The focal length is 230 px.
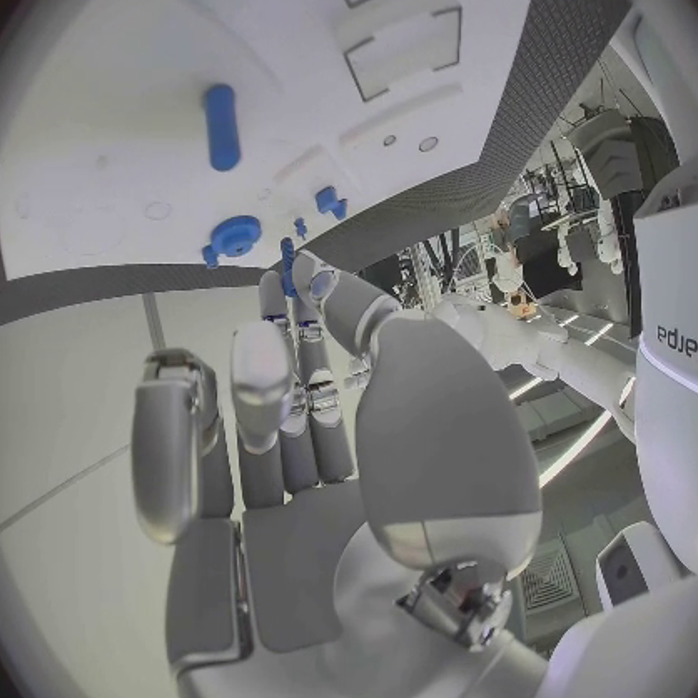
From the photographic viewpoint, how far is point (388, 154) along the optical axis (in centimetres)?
19.7

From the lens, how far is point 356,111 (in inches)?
5.38

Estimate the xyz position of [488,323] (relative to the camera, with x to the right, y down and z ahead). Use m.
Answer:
(0.241, -0.036, 0.342)

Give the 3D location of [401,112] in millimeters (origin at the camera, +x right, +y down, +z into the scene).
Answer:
(42, -157, 143)

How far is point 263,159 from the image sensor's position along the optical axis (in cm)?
15.5

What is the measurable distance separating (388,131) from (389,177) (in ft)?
0.29

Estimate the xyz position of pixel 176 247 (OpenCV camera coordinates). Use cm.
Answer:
(-19.8, -9.2, 20.4)

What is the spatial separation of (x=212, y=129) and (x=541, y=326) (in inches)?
23.36

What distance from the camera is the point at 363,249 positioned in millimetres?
547

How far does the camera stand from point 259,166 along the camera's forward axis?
0.16 m

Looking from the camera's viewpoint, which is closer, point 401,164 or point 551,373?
point 401,164

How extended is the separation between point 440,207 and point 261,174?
0.38 meters

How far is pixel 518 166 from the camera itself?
0.912ft

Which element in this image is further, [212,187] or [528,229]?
[528,229]

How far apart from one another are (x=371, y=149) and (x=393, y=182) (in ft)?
0.30

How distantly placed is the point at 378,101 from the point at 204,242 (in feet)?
0.74

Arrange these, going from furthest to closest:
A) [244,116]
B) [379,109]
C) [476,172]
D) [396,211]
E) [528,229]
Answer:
[528,229], [396,211], [476,172], [379,109], [244,116]

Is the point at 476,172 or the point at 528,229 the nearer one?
the point at 476,172

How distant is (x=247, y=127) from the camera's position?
119 millimetres

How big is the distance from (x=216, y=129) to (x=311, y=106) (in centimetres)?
7.5

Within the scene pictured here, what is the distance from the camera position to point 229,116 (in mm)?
82

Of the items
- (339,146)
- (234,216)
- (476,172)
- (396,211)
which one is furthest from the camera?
(396,211)

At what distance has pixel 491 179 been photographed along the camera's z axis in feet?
1.06
